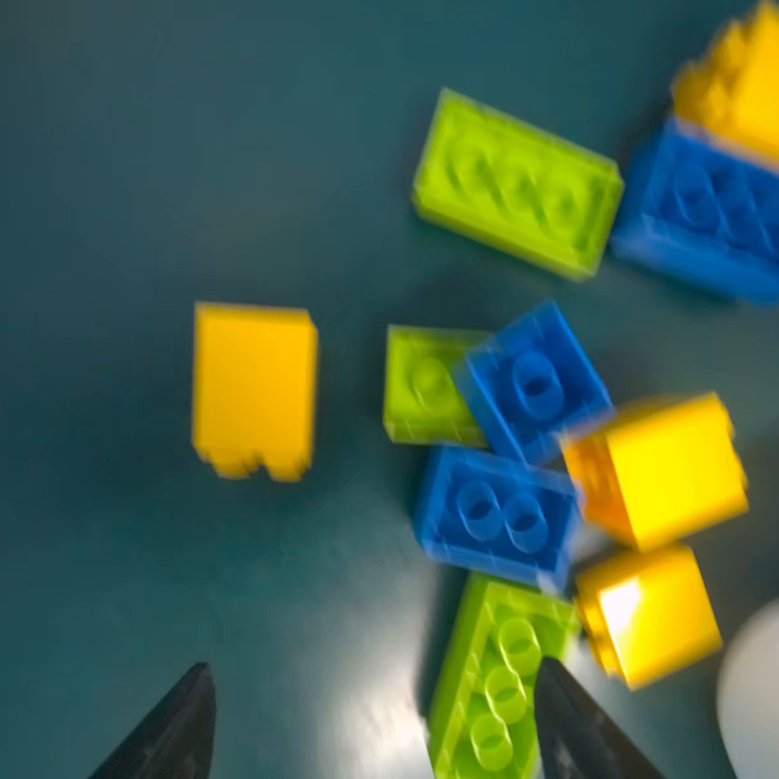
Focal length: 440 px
Operator: is the small green brick located at (427, 415) left of my fingertips?
A: Yes
B: No
Robot: B
Operator: which vertical way in the frame should the gripper move to line up with the blue studded plastic brick located at (726, 225)?
A: up
B: down
Robot: A
Operator: Approaching the small green brick located at (427, 415): gripper up or down in frame?
A: up
B: down
Robot: A
Operator: On which side of the blue studded plastic brick located at (726, 225) does the gripper appear in the picture, right or left?
A: left
B: right
Robot: A
